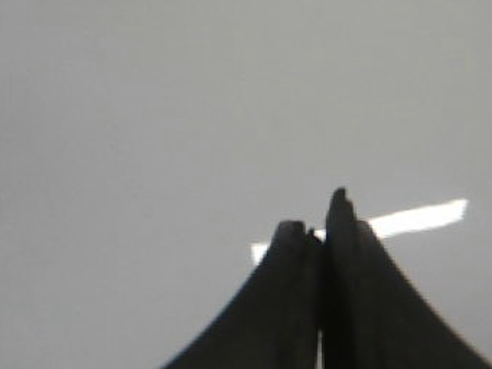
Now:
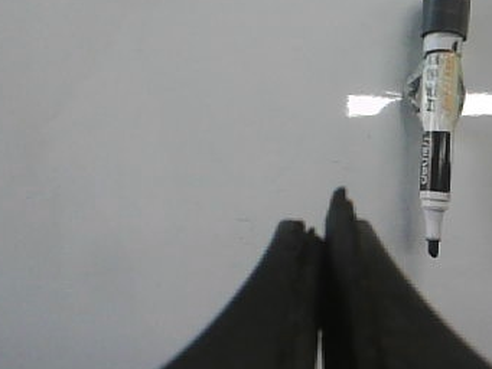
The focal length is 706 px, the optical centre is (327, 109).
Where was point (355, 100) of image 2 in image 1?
out of view
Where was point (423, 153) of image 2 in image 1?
out of view
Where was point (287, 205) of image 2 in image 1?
out of view
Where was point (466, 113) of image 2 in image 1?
out of view
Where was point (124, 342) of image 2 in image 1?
out of view
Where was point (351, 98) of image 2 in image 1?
out of view
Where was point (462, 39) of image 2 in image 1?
hidden
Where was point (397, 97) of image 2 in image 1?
out of view
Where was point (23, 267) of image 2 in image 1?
out of view
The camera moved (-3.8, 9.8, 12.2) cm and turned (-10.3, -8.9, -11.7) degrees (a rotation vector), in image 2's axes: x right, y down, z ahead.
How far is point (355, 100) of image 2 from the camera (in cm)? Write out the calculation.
Same point in image 1: out of view, so can't triangulate
Depth by eye ≈ 36.2 cm
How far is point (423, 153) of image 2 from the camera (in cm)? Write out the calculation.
Same point in image 1: out of view, so can't triangulate
Depth by eye ≈ 34.2 cm
